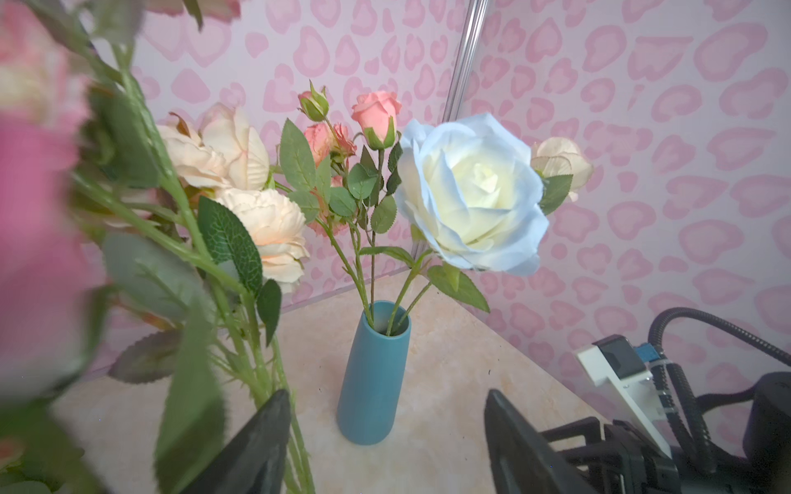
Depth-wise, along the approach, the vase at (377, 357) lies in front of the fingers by 204 mm.
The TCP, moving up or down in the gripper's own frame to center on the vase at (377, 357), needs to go 198 mm down.
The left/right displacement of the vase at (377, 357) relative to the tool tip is 7 mm to the left.
